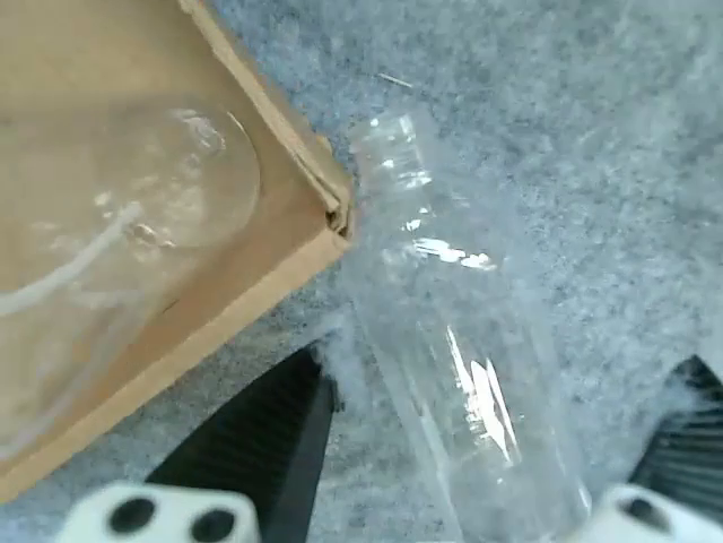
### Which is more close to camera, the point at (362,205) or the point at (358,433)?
The point at (362,205)

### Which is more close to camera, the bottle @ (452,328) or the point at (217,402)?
The bottle @ (452,328)

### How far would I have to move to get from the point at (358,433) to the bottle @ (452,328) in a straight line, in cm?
Approx. 5.1 cm

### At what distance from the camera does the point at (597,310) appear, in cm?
Approx. 14.1 cm

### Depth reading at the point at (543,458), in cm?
Approx. 15.6 cm

